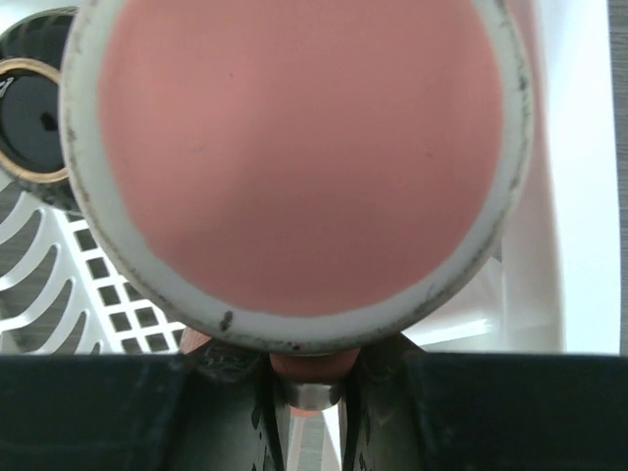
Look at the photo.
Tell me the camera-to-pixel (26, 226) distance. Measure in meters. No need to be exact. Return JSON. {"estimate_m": 0.28}
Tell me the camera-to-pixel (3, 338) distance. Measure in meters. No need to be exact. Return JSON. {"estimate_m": 0.29}
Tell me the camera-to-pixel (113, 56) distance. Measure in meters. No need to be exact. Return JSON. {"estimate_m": 0.07}
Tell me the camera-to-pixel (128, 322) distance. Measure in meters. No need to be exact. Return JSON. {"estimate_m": 0.29}
